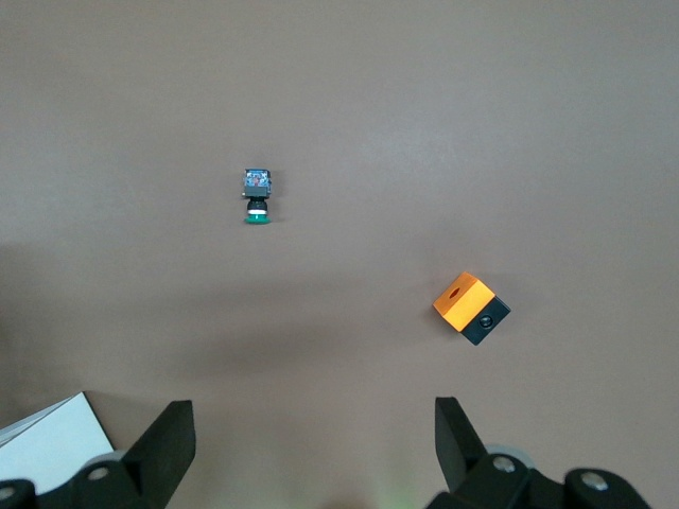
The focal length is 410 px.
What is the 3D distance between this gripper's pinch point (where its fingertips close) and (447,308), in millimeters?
443

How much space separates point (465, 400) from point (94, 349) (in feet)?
1.991

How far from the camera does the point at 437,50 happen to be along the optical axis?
59.0 cm

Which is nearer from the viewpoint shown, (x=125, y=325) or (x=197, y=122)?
(x=197, y=122)

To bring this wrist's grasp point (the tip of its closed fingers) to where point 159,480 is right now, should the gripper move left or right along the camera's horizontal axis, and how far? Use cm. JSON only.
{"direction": "left", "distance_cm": 4.4}

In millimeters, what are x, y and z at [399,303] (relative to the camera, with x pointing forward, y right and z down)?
(641, 89, 74)

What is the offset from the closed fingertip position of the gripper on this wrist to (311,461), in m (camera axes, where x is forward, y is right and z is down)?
(0.517, -0.040, 0.283)

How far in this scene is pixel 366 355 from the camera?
2.144 feet

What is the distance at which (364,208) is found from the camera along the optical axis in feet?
2.047

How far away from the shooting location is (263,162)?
2.032 ft

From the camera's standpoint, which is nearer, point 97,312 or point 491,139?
point 491,139

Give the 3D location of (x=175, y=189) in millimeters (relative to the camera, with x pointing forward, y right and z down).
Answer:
(628, -256, -103)

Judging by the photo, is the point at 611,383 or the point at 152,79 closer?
the point at 152,79

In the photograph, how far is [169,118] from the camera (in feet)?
2.016

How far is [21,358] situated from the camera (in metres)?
0.669

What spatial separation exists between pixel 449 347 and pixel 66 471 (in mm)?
589

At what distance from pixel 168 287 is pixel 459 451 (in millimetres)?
615

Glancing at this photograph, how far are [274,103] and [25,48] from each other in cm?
37.9

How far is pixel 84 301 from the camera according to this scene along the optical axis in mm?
654

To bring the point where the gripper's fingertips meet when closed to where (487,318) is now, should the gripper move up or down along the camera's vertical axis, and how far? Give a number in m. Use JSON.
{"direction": "down", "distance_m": 0.027}

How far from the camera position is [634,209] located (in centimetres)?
61.1

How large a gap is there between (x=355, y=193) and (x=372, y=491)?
0.496 m

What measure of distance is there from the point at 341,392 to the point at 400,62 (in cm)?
51.6

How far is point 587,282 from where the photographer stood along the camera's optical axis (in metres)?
0.628

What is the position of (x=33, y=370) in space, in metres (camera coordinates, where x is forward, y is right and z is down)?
(0.671, -0.509, 0.189)
